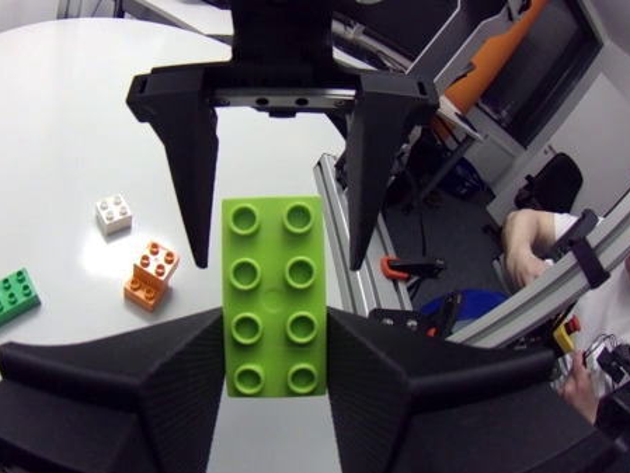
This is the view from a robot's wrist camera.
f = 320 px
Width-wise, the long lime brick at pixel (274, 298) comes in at 0.031 meters.
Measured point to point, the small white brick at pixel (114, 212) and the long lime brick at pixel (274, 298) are 0.265 meters apart.
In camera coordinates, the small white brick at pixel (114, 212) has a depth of 0.300 meters.
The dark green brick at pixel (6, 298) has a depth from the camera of 0.197 meters.
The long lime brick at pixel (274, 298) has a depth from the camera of 0.095 meters.
